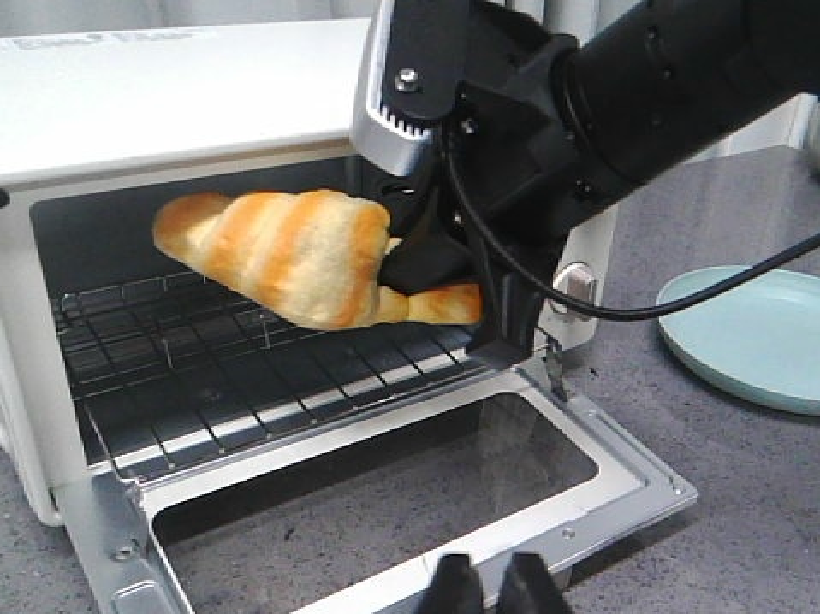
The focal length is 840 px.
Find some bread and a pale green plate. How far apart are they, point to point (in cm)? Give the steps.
Bread: pixel (305, 253), depth ≈ 38.1 cm
Pale green plate: pixel (791, 341), depth ≈ 65.5 cm
Offset in the image plane ≈ 31.7 cm
Depth offset = 65.5 - 38.1 = 27.4 cm
Straight-line distance = √(offset in the image plane² + depth offset²) = √(31.7² + 27.4²) = 41.9 cm
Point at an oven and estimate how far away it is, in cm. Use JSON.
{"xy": [262, 481], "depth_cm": 47.7}
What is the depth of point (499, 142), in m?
0.31
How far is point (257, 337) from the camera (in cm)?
52.2
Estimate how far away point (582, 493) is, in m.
0.45
